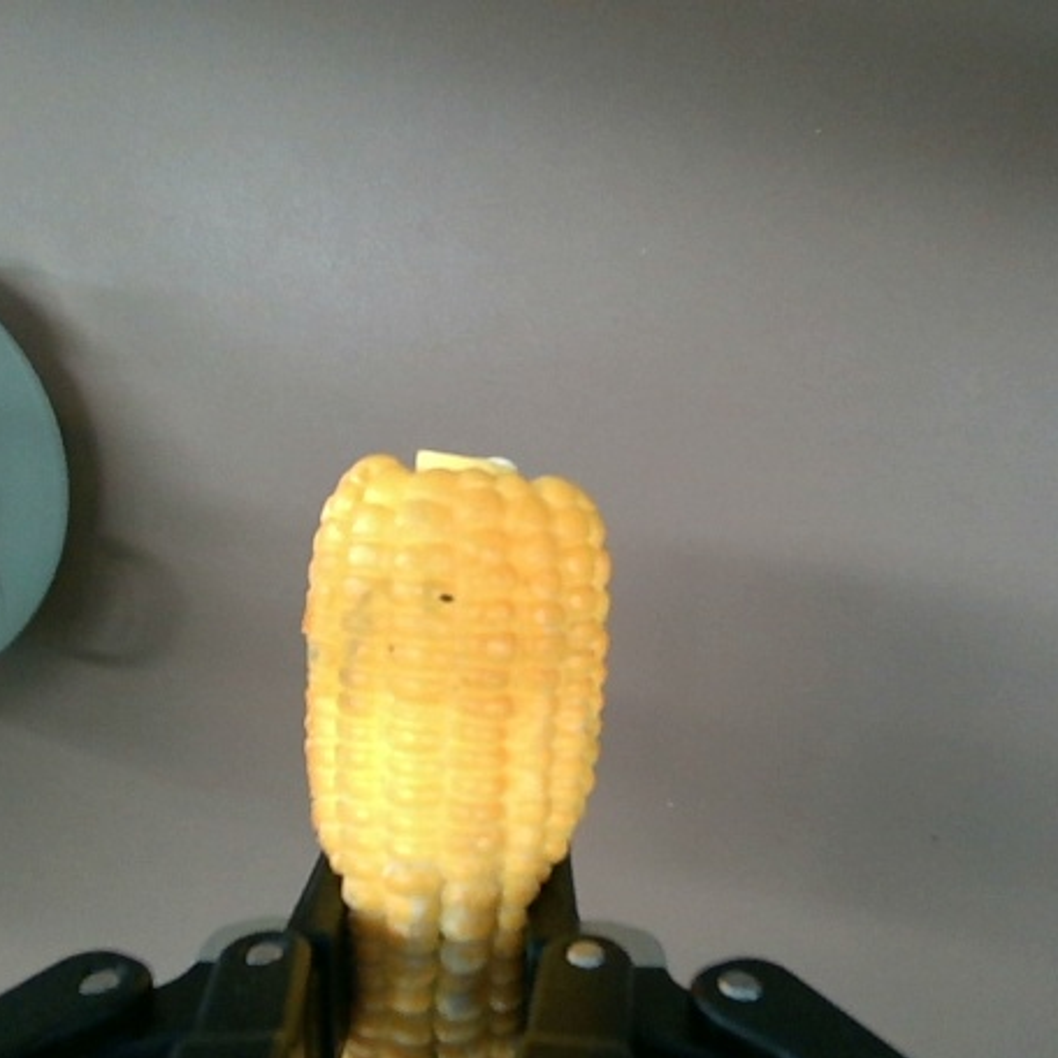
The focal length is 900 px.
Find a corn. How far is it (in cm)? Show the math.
Pixel: (455, 609)
Endpoints: (309, 781), (587, 788)
Span in the image = sqrt((587 - 309)^2 + (788 - 781)^2) = 278 px
Actual span ≈ 4.1 cm
Depth = focal length * actual span / span in the image = 900 * 4.1 / 278 = 13.3 cm
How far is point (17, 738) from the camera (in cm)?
53.5
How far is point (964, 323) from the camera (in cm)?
43.3
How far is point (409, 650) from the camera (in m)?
0.123
